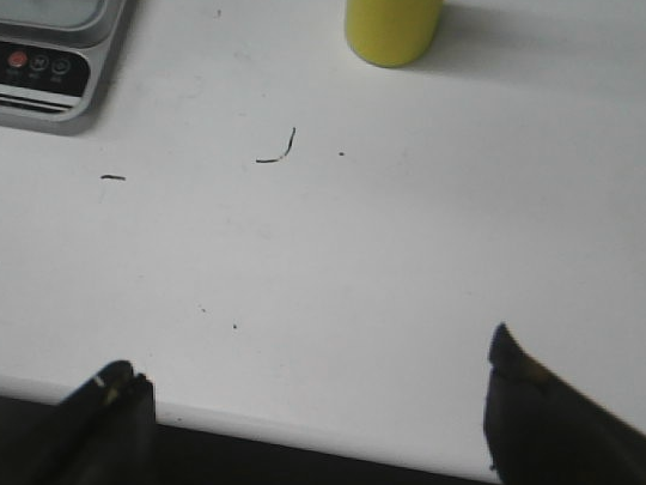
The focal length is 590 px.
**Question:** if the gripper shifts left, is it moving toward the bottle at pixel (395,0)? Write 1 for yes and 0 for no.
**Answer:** 0

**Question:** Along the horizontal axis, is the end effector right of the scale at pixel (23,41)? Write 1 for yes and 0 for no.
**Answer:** 1

